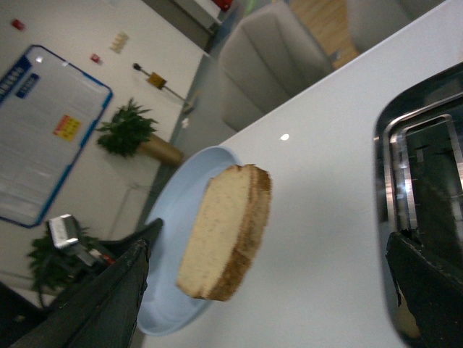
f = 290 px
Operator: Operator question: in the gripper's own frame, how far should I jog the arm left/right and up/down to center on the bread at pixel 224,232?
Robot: Shift 1.3 centimeters left and 5.8 centimeters down.
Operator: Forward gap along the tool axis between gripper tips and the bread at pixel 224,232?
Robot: Around 7.2 centimeters forward.
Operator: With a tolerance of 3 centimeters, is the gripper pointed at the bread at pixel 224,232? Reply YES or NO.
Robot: NO
